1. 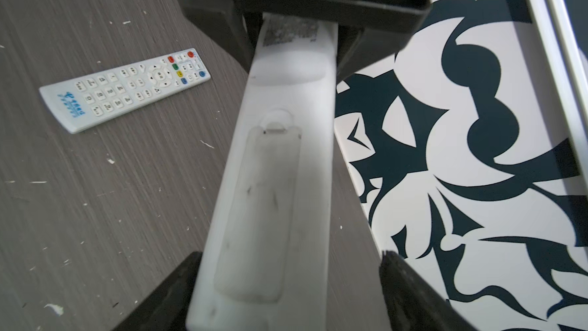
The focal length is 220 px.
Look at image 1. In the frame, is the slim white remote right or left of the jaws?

Left

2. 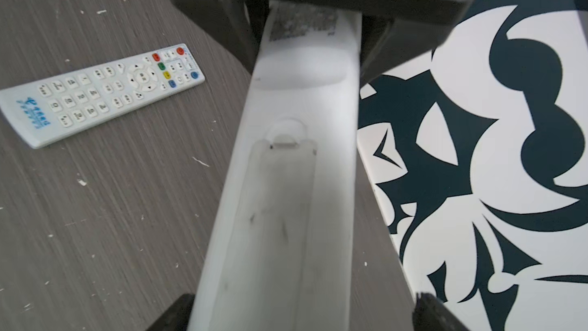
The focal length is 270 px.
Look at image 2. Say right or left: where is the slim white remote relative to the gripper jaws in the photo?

Left

